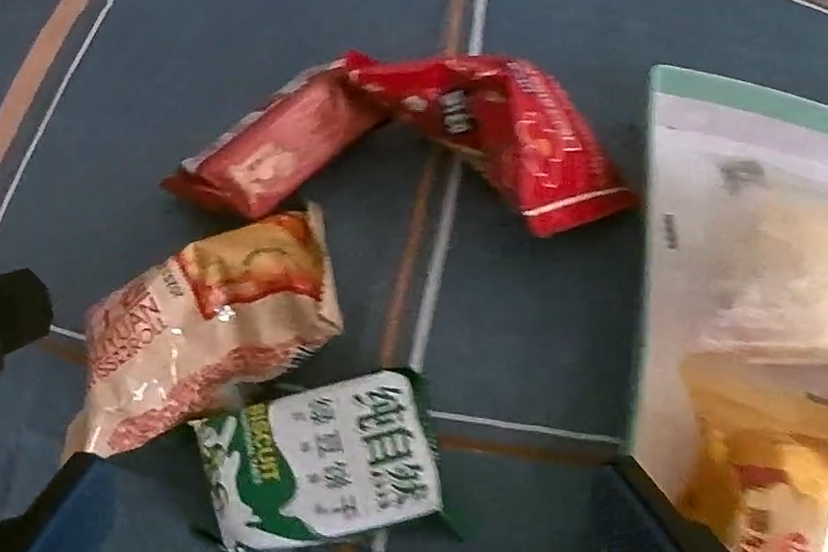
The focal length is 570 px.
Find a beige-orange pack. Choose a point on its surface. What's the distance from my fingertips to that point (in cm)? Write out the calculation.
Where the fingertips would meet: pixel (352, 447), depth ≈ 12.9 cm
Beige-orange pack: pixel (212, 328), depth ≈ 15.6 cm
Ahead = object depth - fingertip depth = 15.6 - 12.9 = 2.7 cm
Right of the fingertips ≈ -3.9 cm
Down from the fingertips ≈ -2.6 cm
Total distance = √(ahead² + right² + down²) = √(2.7² + (-3.9)² + (-2.6)²) = 5.4 cm
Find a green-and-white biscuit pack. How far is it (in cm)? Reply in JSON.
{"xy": [328, 463], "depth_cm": 14.9}
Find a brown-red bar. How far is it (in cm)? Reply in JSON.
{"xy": [282, 151], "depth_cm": 17.1}
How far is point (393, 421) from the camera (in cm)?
15.1
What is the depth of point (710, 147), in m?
0.175
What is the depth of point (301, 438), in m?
0.152
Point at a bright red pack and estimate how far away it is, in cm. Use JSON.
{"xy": [514, 141], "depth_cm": 14.4}
